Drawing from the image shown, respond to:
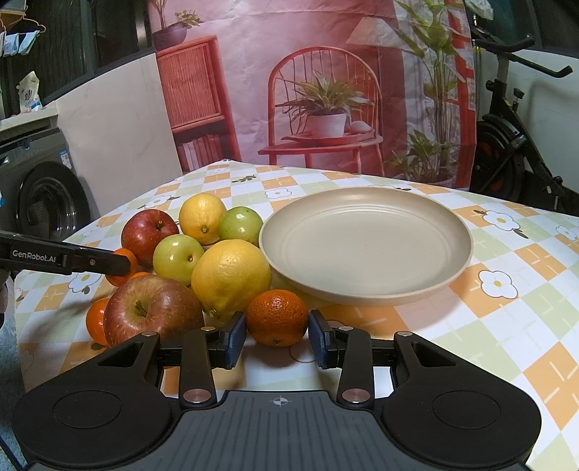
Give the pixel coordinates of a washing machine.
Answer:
[43, 195]

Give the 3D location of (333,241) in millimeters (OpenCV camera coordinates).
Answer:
(55, -11, 261)

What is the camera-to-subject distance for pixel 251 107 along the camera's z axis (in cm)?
79.4

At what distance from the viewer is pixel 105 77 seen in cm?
86.4

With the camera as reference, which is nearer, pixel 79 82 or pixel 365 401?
pixel 365 401

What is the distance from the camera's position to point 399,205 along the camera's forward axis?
0.947 feet

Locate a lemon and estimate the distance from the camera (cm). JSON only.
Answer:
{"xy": [231, 277], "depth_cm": 17.0}

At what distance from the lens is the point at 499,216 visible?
264 millimetres

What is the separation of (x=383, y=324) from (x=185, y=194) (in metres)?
0.423

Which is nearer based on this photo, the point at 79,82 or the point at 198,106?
the point at 198,106

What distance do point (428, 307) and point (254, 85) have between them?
0.843 meters

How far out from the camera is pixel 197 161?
33.99 inches

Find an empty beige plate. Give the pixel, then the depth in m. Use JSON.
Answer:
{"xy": [366, 246], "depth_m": 0.247}

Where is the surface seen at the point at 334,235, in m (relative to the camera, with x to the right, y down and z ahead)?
(0.058, -0.018, 0.271)

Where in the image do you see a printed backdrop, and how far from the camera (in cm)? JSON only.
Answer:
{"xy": [308, 86], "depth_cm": 77.5}

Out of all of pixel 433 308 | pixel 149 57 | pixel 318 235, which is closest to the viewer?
pixel 433 308

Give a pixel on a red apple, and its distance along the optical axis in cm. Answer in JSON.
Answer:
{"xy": [154, 311], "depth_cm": 12.6}

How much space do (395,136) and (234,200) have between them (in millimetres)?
795

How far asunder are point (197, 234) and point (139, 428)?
24.1 centimetres

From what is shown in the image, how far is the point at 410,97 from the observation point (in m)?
0.808

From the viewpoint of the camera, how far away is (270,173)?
0.514 meters

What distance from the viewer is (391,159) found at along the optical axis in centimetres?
94.1
